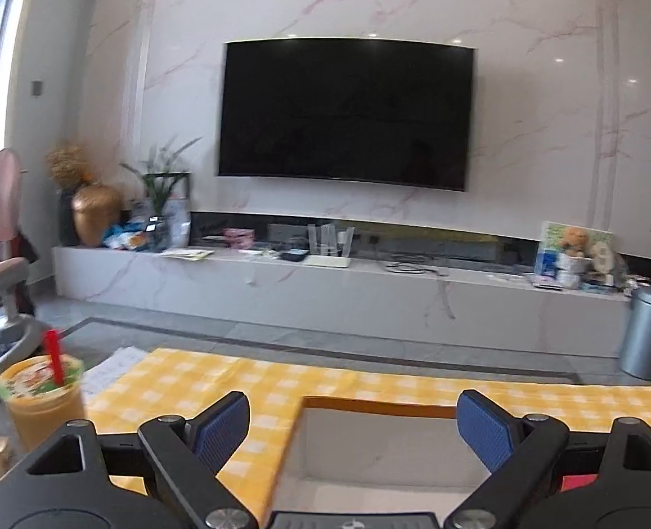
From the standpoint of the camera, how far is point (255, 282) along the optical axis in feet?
5.942

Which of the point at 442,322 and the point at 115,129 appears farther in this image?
the point at 115,129

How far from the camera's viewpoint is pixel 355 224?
1.910 meters

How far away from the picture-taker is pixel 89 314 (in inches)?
73.25

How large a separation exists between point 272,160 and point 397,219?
62.0 cm

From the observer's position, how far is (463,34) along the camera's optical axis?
163.2cm

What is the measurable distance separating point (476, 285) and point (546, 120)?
2.758 ft

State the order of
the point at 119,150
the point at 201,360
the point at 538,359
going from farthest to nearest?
the point at 119,150, the point at 538,359, the point at 201,360

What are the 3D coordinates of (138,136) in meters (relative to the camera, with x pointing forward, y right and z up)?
(1.995, -0.985, 0.685)

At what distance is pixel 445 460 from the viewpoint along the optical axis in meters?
0.380

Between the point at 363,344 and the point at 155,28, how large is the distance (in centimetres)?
192.2

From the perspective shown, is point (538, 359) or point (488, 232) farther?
point (488, 232)

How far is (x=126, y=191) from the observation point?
207.7cm

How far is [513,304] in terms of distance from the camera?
1618 mm

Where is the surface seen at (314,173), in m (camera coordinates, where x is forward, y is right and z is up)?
(1.808, -0.051, 0.399)

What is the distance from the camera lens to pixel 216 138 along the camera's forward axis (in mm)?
1862

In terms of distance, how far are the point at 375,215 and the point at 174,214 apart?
0.989 meters
